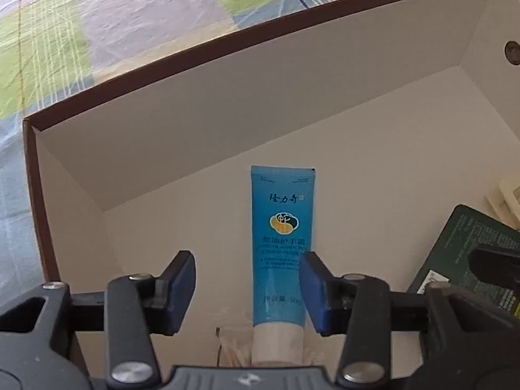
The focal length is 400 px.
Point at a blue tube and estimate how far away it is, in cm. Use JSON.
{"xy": [281, 193], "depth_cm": 27.0}
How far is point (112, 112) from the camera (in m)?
0.198
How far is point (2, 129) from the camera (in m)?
0.319
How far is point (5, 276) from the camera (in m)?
0.253
